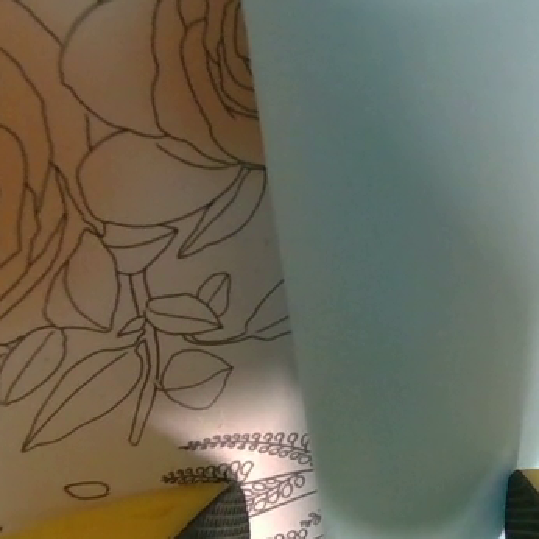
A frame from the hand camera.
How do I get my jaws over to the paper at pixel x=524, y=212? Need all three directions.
right 2.2 cm, up 4.2 cm, forward 1.4 cm

